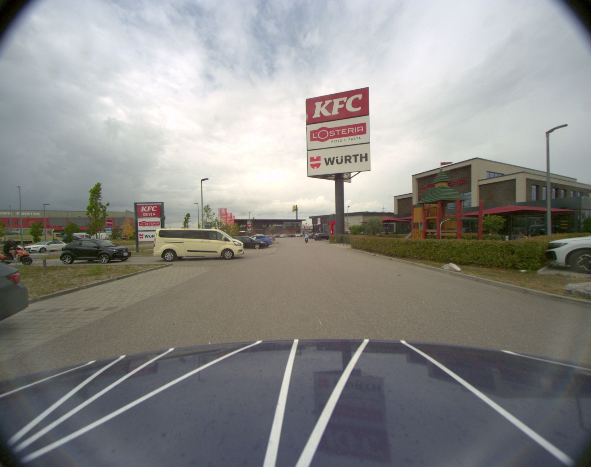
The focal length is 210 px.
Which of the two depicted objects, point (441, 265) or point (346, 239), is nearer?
point (441, 265)

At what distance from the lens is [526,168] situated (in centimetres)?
2792

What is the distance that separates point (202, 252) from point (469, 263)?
13351mm

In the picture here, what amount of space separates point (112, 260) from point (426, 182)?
34.9 meters

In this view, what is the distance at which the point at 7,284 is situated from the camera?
11.4 feet

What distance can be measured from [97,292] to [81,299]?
733 mm

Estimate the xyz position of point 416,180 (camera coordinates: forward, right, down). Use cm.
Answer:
(3018, 1734, -811)

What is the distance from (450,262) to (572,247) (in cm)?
332

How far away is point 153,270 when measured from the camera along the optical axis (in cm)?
1005

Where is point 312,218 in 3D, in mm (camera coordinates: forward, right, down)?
(65766, 4973, -5534)

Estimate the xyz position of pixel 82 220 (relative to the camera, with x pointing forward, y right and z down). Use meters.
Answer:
(79.67, -82.11, -5.77)

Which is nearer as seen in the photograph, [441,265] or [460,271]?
[460,271]

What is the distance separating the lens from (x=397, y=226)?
2894cm

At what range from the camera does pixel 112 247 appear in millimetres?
12529

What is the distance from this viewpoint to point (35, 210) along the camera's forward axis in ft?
245

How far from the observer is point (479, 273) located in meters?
7.69

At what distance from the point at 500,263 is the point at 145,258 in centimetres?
1987

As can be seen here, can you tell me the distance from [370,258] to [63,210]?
113 m

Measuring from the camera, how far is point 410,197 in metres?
31.4

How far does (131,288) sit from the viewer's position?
271 inches

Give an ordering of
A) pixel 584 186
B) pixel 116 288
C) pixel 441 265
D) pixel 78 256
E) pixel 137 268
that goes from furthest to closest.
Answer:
pixel 584 186, pixel 78 256, pixel 137 268, pixel 441 265, pixel 116 288

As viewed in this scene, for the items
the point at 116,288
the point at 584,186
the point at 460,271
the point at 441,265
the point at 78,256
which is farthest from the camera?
the point at 584,186

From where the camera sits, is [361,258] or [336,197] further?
[336,197]
